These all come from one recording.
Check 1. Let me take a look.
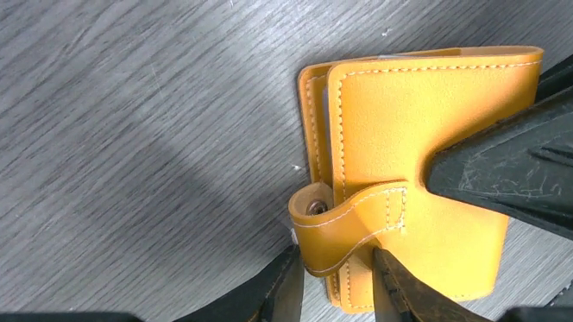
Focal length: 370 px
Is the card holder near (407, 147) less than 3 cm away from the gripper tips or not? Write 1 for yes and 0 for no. 0
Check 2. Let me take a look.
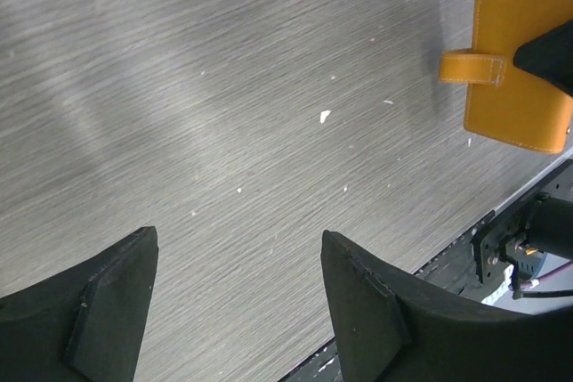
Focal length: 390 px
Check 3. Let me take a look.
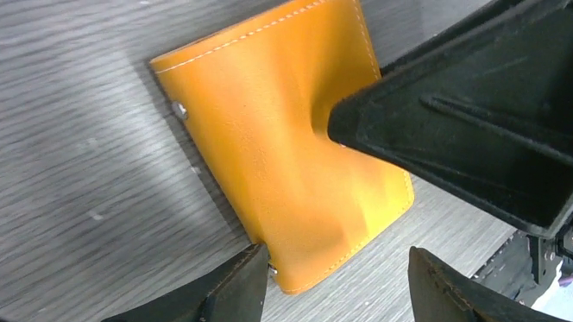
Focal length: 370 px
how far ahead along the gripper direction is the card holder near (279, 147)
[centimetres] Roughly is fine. Roughly 2 cm ahead of the tips.
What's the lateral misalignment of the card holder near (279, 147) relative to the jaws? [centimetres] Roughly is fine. Approximately 2 cm left.
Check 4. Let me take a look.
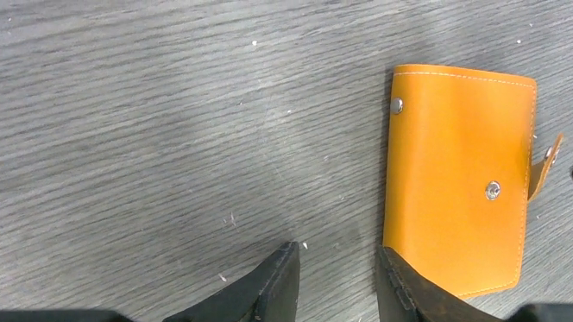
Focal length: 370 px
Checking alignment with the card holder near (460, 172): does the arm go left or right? The card holder near (460, 172)? right.
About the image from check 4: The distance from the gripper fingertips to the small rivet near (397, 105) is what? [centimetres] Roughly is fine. approx 6 cm
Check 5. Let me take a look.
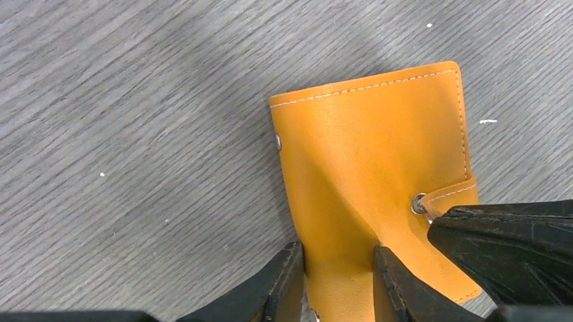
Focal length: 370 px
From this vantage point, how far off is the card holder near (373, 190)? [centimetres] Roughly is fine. 14 cm.
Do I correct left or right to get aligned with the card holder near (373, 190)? Easy: right.
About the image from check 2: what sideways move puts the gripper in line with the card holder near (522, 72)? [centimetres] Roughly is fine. Roughly 19 cm right.
